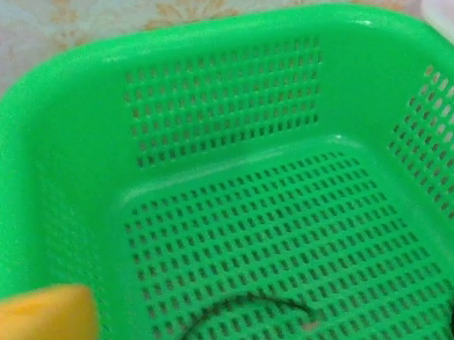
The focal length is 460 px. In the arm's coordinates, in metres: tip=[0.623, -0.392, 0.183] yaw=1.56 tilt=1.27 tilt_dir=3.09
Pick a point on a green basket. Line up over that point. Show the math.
Green basket: pixel (58, 130)
Going straight down, the gripper lands: below the image
Error right in the image ~ -0.099 m
Error up in the image ~ 0.132 m
Image right, in the arm's axes = (cos(yaw), sin(yaw)) = (cos(1.56), sin(1.56)) = (0.011, 1.000)
Image up, in the arm's axes = (-sin(yaw), cos(yaw)) = (-1.000, 0.011)
Move = error right * image right + error up * image up = -0.099 * (0.011, 1.000) + 0.132 * (-1.000, 0.011) = (-0.133, -0.098) m
New position = tip + move = (0.623, -0.392) + (-0.133, -0.098) = (0.490, -0.490) m
Length of the move = sqrt((-0.133)**2 + (-0.098)**2) = 0.165 m
Lined up already (within 0.02 m)? 0.165 >= 0.02, so no
